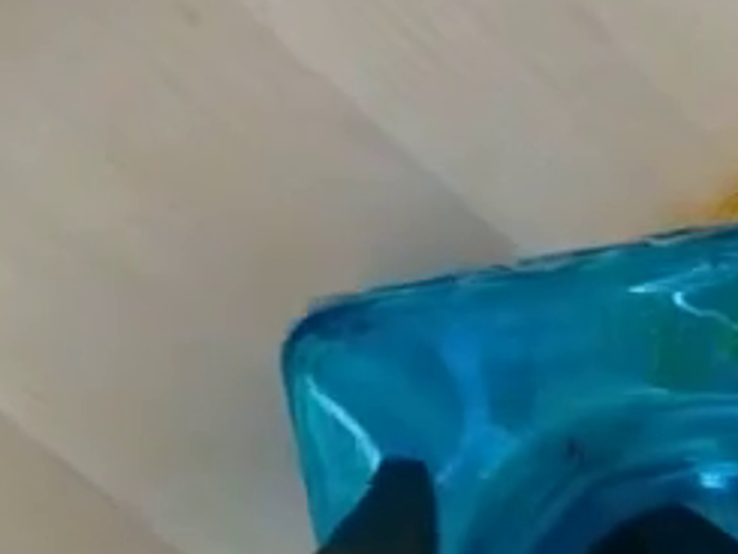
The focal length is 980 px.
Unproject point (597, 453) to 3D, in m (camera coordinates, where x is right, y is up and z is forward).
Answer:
(0.022, -0.017, 0.094)

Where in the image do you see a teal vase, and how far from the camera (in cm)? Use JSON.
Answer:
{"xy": [570, 462], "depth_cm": 9.4}

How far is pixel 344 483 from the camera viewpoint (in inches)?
4.44

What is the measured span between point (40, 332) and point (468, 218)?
88 millimetres

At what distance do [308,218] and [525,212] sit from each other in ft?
0.148

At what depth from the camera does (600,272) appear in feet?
0.368

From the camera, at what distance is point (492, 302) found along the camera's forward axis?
112 millimetres

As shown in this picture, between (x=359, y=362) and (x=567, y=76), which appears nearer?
(x=359, y=362)

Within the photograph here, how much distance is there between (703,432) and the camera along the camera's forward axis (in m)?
0.093

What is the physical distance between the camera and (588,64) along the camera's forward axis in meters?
0.205

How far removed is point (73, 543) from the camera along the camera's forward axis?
196mm

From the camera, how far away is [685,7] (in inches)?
8.17

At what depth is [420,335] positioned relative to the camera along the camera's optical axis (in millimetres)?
111

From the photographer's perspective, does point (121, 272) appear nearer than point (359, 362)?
No

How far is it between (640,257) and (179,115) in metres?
0.111

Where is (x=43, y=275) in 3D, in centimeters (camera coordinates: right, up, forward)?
(-6.3, 0.0, 19.3)

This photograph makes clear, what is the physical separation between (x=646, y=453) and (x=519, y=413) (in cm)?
1.8
